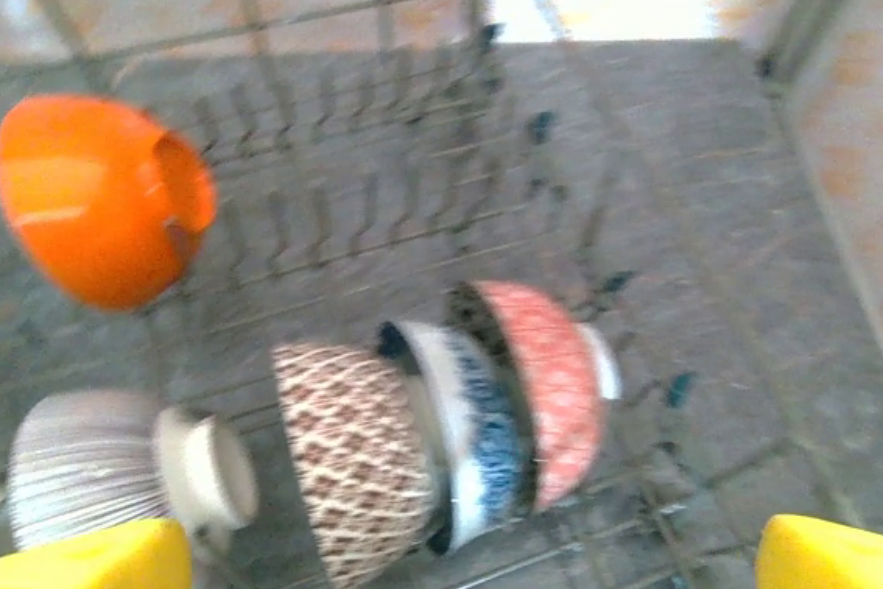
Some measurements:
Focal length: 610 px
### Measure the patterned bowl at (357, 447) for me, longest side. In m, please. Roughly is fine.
0.09 m

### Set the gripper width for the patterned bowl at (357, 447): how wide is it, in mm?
51 mm

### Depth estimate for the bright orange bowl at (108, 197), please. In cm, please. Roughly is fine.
28 cm

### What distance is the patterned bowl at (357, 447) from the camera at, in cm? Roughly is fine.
23 cm

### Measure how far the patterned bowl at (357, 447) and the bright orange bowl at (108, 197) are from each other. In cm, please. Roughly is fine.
17 cm

